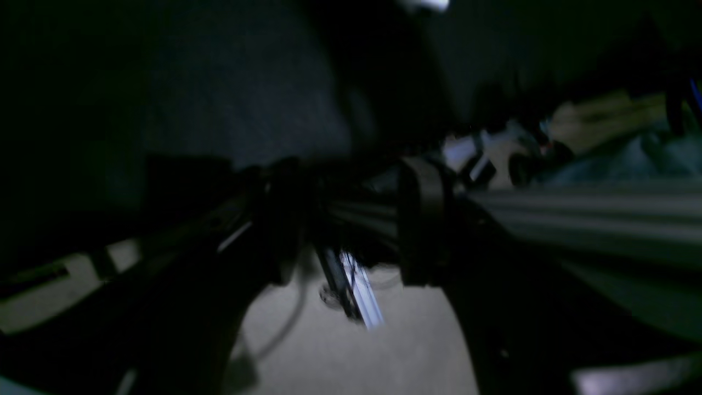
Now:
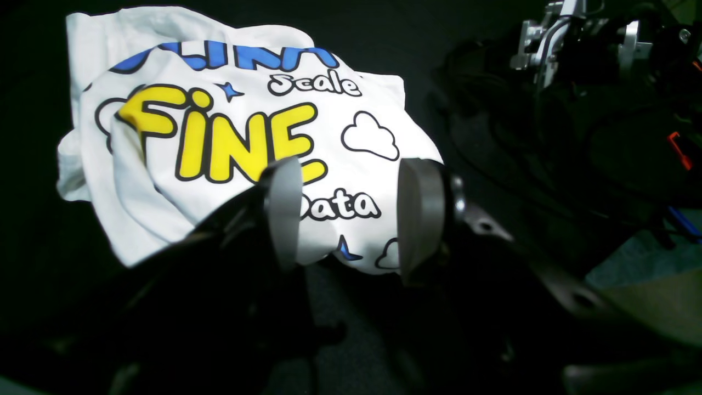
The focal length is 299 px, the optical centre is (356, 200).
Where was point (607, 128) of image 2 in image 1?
out of view
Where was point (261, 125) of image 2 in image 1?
out of view
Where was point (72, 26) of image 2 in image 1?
out of view
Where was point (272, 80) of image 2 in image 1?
out of view
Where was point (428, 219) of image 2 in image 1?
moved
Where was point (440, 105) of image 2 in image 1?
out of view
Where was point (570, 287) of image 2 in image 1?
on the gripper
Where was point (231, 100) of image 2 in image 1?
out of view
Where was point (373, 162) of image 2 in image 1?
out of view
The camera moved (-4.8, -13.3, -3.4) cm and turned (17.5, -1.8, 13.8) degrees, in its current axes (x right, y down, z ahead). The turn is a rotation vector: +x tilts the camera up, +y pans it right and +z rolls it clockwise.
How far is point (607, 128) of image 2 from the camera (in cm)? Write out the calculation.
Same point in image 1: out of view, so can't triangulate
Estimated depth: about 37.7 cm
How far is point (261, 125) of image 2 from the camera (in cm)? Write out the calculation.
Same point in image 1: out of view, so can't triangulate
Estimated depth: about 23.6 cm
